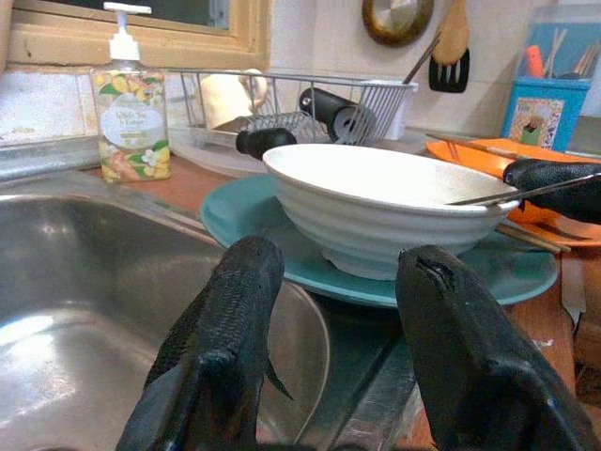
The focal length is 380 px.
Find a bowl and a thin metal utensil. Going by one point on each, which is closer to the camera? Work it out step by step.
Bowl: pixel (370, 204), depth ≈ 17.6 cm
Thin metal utensil: pixel (566, 183), depth ≈ 21.0 cm
Comparison: 17.6 < 21.0
Closer to the camera: bowl
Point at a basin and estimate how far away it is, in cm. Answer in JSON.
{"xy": [103, 267], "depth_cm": 37.6}
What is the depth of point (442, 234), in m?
0.186
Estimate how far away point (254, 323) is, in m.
0.069
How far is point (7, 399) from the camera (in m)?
0.322
